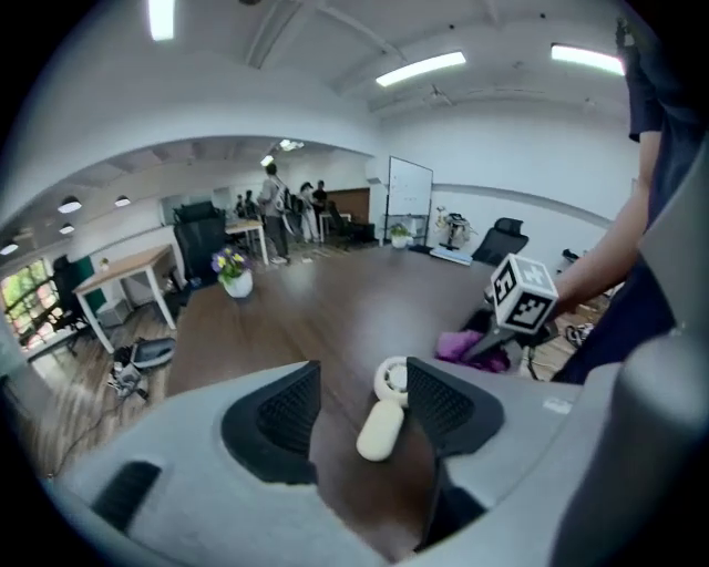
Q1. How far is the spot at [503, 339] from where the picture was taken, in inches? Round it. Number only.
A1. 8

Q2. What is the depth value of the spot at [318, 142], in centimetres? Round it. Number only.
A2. 243

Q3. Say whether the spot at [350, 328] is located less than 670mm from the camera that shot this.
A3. yes

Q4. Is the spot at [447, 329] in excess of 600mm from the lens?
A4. no

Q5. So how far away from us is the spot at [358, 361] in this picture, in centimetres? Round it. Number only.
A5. 28

